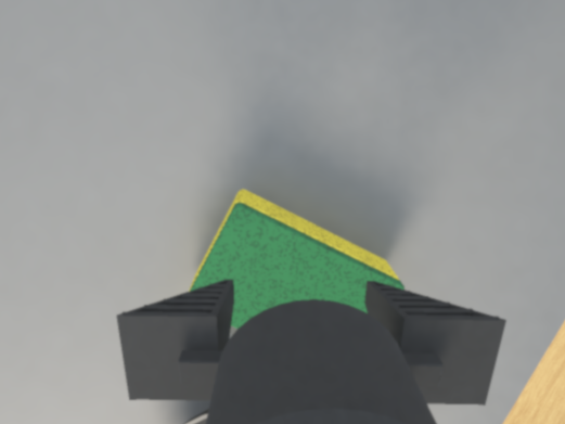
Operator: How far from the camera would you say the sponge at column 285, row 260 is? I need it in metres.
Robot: Roughly 0.188 m from the viewpoint.
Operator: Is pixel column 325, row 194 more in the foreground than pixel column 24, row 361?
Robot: Yes
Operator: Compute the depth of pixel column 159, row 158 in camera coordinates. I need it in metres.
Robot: Roughly 0.199 m.
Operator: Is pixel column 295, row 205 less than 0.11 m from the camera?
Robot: No
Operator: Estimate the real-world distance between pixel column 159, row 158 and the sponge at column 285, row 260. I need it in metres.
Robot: roughly 0.094 m
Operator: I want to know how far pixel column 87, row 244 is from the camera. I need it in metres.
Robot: 0.215 m from the camera.
